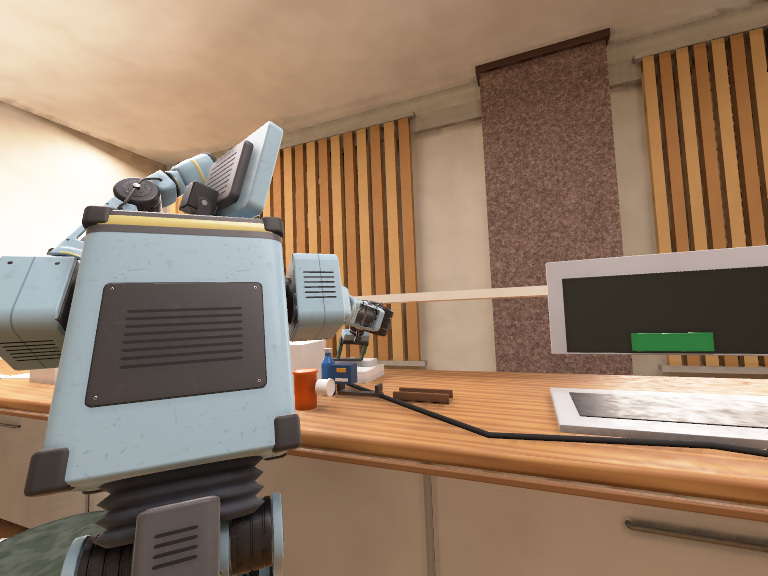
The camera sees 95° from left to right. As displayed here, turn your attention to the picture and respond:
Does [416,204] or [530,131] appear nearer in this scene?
[530,131]

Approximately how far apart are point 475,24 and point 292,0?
1517 mm

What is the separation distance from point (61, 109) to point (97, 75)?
991 mm

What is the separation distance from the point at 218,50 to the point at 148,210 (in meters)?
3.193

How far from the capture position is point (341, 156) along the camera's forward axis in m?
4.233

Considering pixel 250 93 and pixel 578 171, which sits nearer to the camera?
pixel 578 171

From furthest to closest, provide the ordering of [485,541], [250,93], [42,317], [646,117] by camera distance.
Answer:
1. [250,93]
2. [646,117]
3. [485,541]
4. [42,317]

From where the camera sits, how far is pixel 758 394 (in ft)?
4.202

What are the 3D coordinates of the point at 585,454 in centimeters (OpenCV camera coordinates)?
(47.2, 39.0, 82.9)

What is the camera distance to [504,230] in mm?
3409

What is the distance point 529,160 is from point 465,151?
71.4 cm

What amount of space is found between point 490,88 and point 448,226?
1402 mm

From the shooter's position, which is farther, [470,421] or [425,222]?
[425,222]

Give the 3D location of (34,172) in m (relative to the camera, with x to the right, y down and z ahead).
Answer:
(-3.985, -1.317, 4.035)

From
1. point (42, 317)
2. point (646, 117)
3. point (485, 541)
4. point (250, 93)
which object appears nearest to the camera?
point (42, 317)

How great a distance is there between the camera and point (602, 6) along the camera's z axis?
2.890 meters

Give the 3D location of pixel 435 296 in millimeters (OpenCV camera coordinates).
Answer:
(244, 40, 1678)

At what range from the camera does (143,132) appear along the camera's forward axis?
455.8cm

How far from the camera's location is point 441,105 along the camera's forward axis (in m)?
3.911

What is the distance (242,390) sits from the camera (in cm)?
57.3

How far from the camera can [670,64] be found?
3005 millimetres

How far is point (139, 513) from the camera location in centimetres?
47.5

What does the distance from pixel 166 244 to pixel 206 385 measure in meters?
0.274
